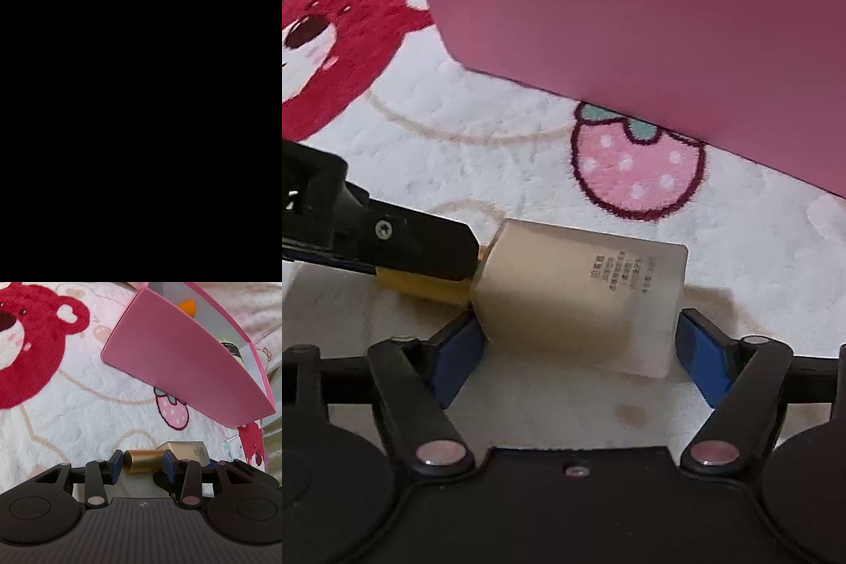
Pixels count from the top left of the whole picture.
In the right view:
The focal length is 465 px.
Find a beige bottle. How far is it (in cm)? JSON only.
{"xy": [583, 300], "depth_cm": 12.6}
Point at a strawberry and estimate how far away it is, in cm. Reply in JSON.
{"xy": [636, 173], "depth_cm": 18.9}
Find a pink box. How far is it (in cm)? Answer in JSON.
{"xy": [707, 21], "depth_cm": 14.1}
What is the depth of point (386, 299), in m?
0.167
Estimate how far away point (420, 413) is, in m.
0.067
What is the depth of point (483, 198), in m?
0.190
